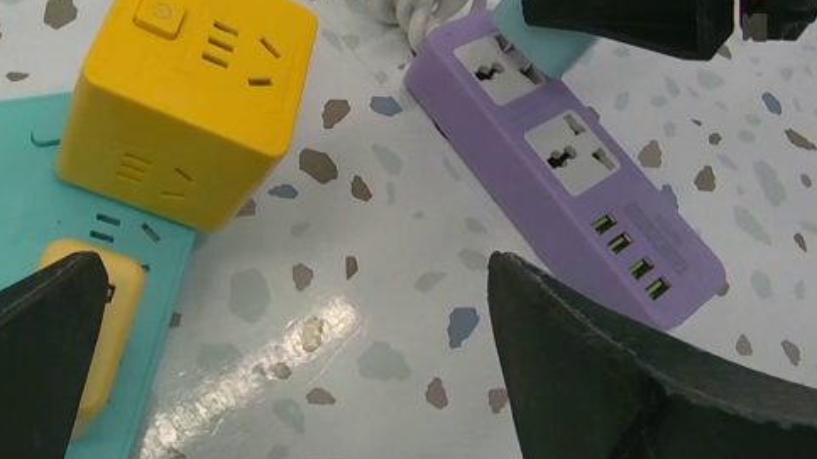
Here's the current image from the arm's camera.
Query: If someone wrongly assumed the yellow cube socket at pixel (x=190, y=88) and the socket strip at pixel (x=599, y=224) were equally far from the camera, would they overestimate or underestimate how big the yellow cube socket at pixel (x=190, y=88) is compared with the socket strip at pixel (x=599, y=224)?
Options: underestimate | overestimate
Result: overestimate
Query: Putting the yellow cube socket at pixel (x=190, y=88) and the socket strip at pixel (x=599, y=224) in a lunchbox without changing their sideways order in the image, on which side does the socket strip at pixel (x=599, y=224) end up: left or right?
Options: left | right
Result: right
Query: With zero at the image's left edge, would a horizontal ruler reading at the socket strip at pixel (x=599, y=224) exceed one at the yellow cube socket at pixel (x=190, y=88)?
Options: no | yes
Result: yes
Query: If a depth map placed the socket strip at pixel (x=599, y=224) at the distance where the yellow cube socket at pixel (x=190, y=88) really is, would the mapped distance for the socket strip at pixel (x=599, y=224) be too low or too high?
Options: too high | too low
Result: too low
